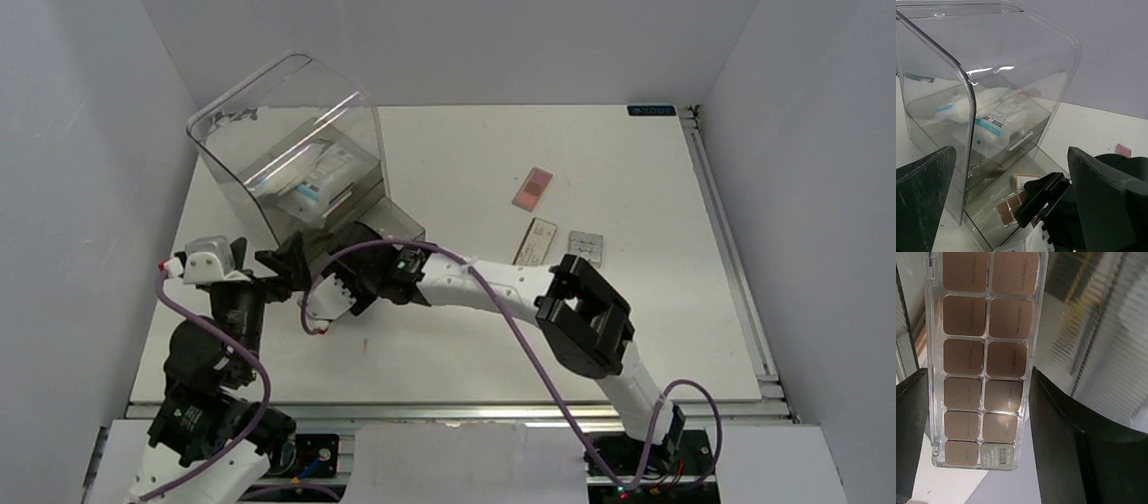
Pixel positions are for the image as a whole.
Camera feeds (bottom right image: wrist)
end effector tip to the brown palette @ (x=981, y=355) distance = 0.023 m
